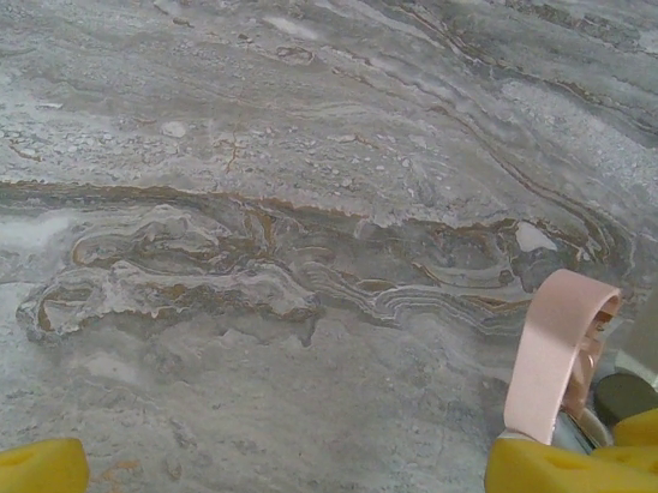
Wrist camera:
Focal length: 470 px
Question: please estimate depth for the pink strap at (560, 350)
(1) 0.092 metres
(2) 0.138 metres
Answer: (2)

